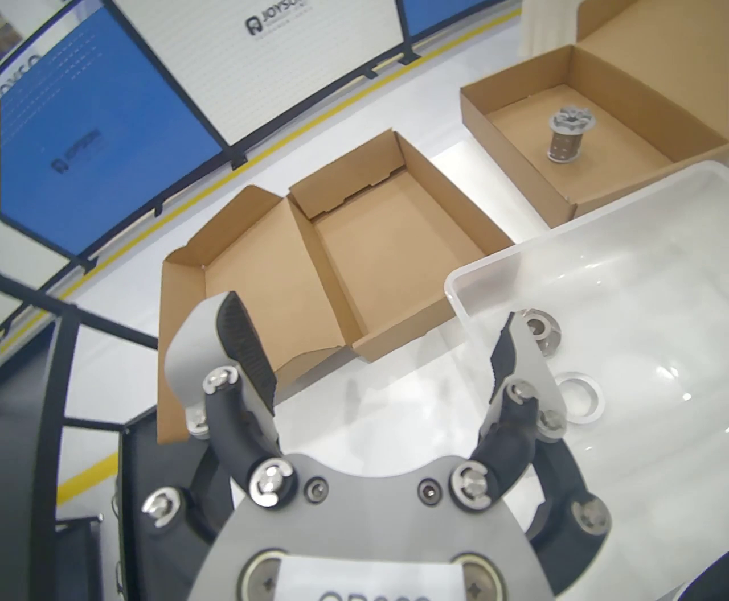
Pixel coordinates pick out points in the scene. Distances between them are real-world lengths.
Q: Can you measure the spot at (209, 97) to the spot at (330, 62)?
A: 29.3 inches.
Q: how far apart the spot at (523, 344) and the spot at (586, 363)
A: 9.9 inches.
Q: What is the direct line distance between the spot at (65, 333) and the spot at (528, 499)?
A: 25.1 inches.
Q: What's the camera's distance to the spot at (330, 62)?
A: 61.7 inches.
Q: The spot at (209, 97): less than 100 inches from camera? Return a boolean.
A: True
